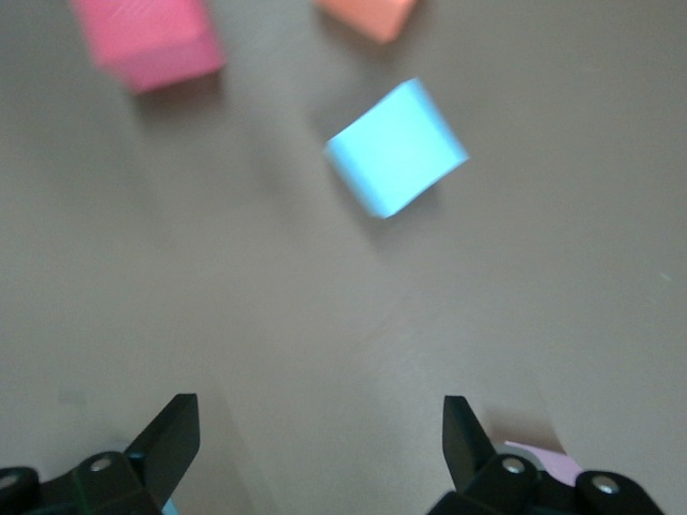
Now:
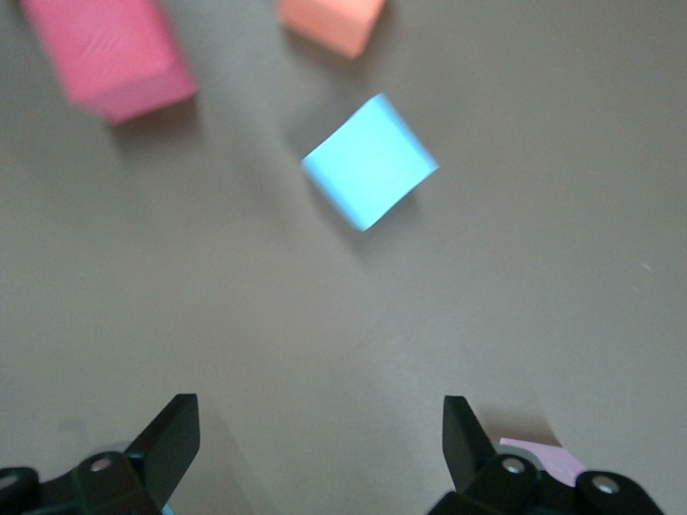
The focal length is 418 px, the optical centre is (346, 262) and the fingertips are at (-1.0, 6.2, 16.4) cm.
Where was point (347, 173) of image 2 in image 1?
[373, 158]
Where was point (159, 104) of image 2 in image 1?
[184, 75]
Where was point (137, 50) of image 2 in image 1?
[167, 16]
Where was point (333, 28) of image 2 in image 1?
[367, 10]
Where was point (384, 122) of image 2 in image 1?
[415, 108]
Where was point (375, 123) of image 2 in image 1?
[405, 109]
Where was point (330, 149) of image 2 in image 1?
[357, 132]
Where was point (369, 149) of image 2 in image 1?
[399, 134]
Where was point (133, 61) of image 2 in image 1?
[162, 27]
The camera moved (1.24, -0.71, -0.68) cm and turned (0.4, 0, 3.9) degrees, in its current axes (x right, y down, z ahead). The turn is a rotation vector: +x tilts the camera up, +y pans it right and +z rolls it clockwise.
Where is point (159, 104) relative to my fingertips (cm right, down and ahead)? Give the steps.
Same point in image 1: (184, 75)
Lens distortion: small
Corrected for the turn = (184, 75) rotated by (-0.4, 0, -3.9) degrees = (172, 90)
Disparity in y = 90 - 104 = -14 px
Pixels from centre = 90 - 262 = -172 px
Depth = (focal length * move down - pixels from centre * move ahead) / disparity = (418 * (-0.71) - (-172) * (-0.68)) / (-14) = (-296.78 - 116.96) / (-14) = -413.74 / (-14) = 29.6 cm
Right of the camera ≈ -13.4 cm
Down from the camera ≈ -11.3 cm
From the fingertips = (right, down, depth) - fingertips = (-13.4, -11.3, 29.6) - (-1.0, 6.2, 16.4) = (-12.4, -17.5, 13.2) cm
Would the fingertips close on that exact spot? no
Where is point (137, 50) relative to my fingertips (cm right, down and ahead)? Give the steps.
Same point in image 1: (167, 16)
Lens distortion: small, but the shift is too small to rely on once the turn is undone
Estimated depth ≈ 24.0 cm
Right of the camera ≈ -12.2 cm
Down from the camera ≈ -12.3 cm
From the fingertips = (right, down, depth) - fingertips = (-12.2, -12.3, 24.0) - (-1.0, 6.2, 16.4) = (-11.2, -18.5, 7.6) cm
Would the fingertips close on that exact spot? no
